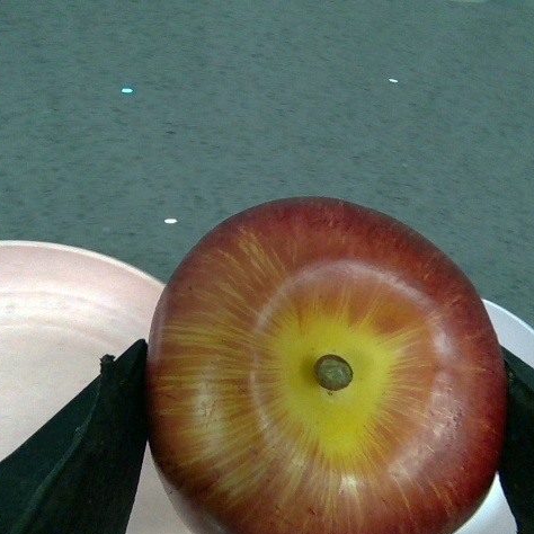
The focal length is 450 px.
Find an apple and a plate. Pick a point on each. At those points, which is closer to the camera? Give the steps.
Apple: at (326, 372), depth ≈ 7.7 cm
Plate: at (3, 310), depth ≈ 20.1 cm
Compare the depths: 7.7 < 20.1
Closer to the camera: apple
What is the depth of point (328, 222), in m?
0.087
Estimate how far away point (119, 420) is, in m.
0.077
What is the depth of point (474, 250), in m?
0.290
